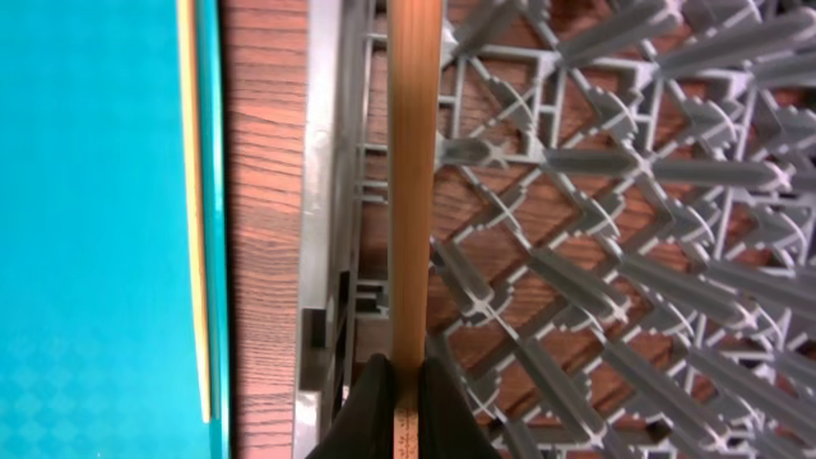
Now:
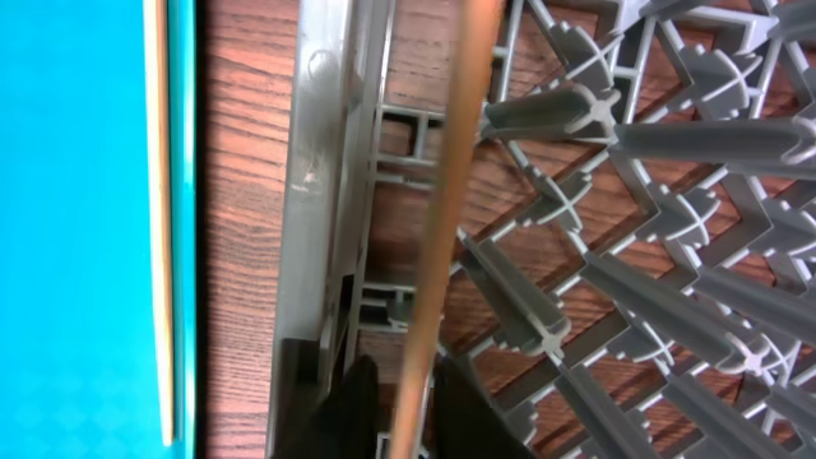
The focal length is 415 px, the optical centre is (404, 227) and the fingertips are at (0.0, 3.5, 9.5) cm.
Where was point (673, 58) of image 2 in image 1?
[584, 95]
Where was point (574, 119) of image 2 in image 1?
[481, 157]
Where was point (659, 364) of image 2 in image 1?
[597, 334]
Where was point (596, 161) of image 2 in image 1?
[531, 176]
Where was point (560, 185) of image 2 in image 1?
[502, 197]
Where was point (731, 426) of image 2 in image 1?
[653, 381]
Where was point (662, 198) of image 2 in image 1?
[583, 202]
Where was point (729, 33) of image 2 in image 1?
[626, 75]
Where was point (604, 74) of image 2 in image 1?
[526, 114]
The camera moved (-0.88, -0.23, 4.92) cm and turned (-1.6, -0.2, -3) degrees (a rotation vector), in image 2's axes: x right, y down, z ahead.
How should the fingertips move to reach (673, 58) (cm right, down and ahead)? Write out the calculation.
In image 1: (584, 95)
Lens distortion: small
Corrected for the turn = (584, 95) rotated by (1.6, 0.2, 3) degrees = (594, 92)
Parallax in x = 594 - 673 = -79 px
Pixels from centre = 594 - 404 = 190 px
Depth = (focal length · move right - pixels from centre · move ahead) / parallax = (415 · (-0.88) - 190 · 4.92) / (-79) = (-365.2 - 934.8) / (-79) = -1300 / (-79) = 16.5 cm
Right of the camera ≈ 10.9 cm
Down from the camera ≈ -6.8 cm
From the fingertips = (right, down, depth) - fingertips = (10.9, -6.8, 16.5) - (0.0, 3.5, 9.5) = (10.9, -10.3, 7.0) cm
Would closing now pinch that exact spot? no
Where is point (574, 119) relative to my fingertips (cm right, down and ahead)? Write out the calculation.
In image 1: (481, 157)
Lens distortion: small
Corrected for the turn = (481, 157) rotated by (1.6, 0.2, 3) degrees = (487, 149)
Parallax in x = 487 - 574 = -87 px
Pixels from centre = 487 - 404 = 83 px
Depth = (focal length · move right - pixels from centre · move ahead) / parallax = (415 · (-0.88) - 83 · 4.92) / (-87) = (-365.2 - 408.36) / (-87) = -773.56 / (-87) = 8.9 cm
Right of the camera = (x - centre x) · depth / focal length = (574 - 404) · 8.9 / 415 = 3.6 cm
Down from the camera = (y - centre y) · depth / focal length = (119 - 227) · 8.9 / 415 = -2.3 cm
From the fingertips = (right, down, depth) - fingertips = (3.6, -2.3, 8.9) - (0.0, 3.5, 9.5) = (3.6, -5.8, -0.6) cm
Would closing now pinch that exact spot? no
